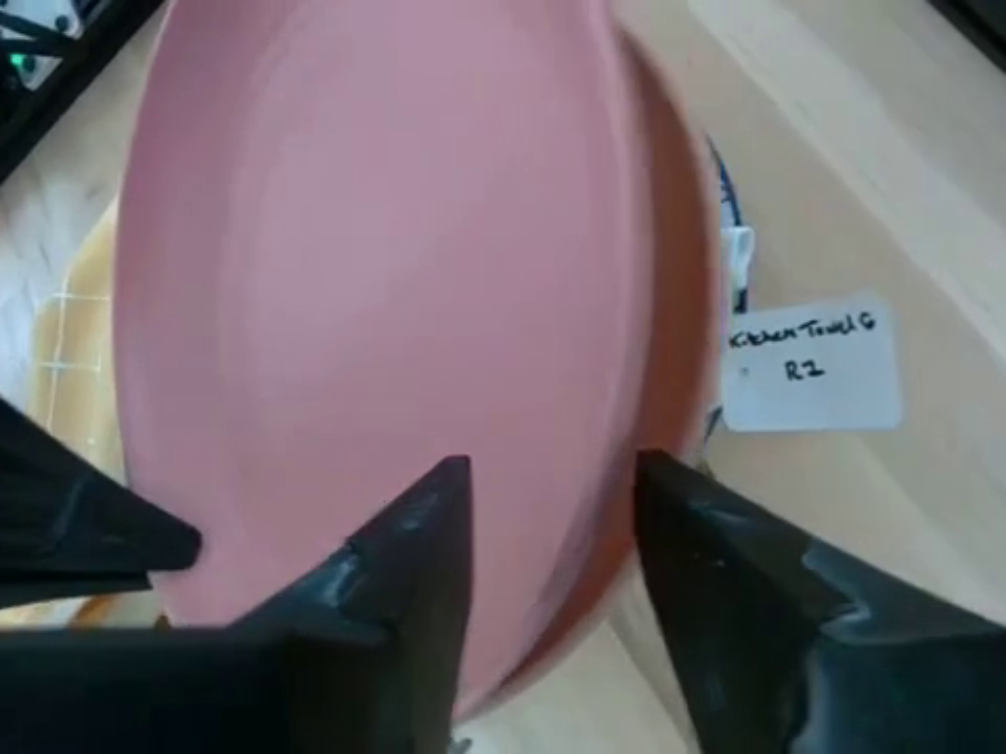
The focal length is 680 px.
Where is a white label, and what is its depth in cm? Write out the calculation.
Position in the image: (812, 359)
Edge pixels: (813, 302), (813, 430)
Size in pixels = 430 - 302 = 128 px
Physical size ≈ 3.7 cm
Distance from the camera = focal length * physical size / size in pixels = 680 * 3.7 / 128 = 19.7 cm
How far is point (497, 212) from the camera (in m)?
0.144
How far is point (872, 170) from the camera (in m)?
0.221
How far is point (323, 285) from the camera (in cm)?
19.0
